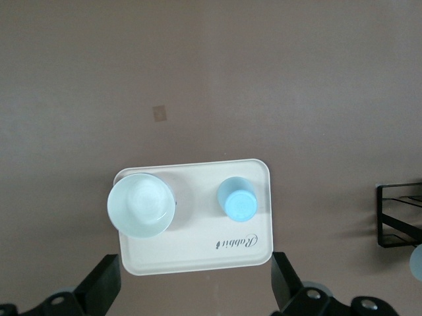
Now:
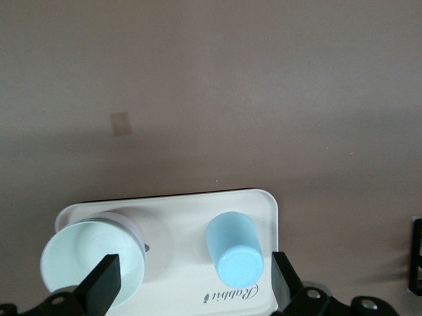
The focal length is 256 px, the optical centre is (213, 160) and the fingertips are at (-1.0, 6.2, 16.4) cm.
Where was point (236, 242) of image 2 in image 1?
[238, 189]
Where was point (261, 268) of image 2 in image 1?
[255, 206]
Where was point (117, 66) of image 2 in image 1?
[156, 74]
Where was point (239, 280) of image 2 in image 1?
[239, 214]
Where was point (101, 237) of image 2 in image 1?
[144, 192]
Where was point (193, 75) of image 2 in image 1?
[208, 80]
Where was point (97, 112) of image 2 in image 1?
[144, 105]
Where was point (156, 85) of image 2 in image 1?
[183, 87]
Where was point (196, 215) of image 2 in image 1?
[211, 179]
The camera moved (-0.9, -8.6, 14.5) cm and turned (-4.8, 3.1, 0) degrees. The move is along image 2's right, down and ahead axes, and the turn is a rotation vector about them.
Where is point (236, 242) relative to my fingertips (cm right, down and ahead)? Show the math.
In image 1: (238, 189)
Lens distortion: small
Corrected for the turn = (238, 189) rotated by (4.8, -3.1, 0) degrees = (224, 167)
Parallax in y = 167 - 242 = -75 px
Pixels from centre = 167 - 160 = 7 px
Depth = (focal length * move down - pixels from centre * move ahead) / parallax = (256 * (-8.6) - 7 * 14.5) / (-75) = (-2201.6 - 101.5) / (-75) = -2303.1 / (-75) = 30.7 cm
Right of the camera: about 2.9 cm
Down from the camera: about 9.9 cm
Offset = (right, down, depth) - fingertips = (2.9, 9.9, 30.7) - (-1.0, 6.2, 16.4) = (3.9, 3.7, 14.3) cm
Between the fingers? no
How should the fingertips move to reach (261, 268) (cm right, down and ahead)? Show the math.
In image 1: (255, 206)
Lens distortion: small
Corrected for the turn = (255, 206) rotated by (4.8, -3.1, 0) degrees = (240, 184)
Parallax in y = 184 - 268 = -84 px
Pixels from centre = 184 - 160 = 24 px
Depth = (focal length * move down - pixels from centre * move ahead) / parallax = (256 * (-8.6) - 24 * 14.5) / (-84) = (-2201.6 - 348) / (-84) = -2549.6 / (-84) = 30.4 cm
Right of the camera = (x - centre x) * depth / focal length = (261 - 213) * 30.4 / 256 = 5.7 cm
Down from the camera = (y - centre y) * depth / focal length = (268 - 160) * 30.4 / 256 = 12.8 cm
Offset = (right, down, depth) - fingertips = (5.7, 12.8, 30.4) - (-1.0, 6.2, 16.4) = (6.7, 6.6, 14.0) cm
Between the fingers? no
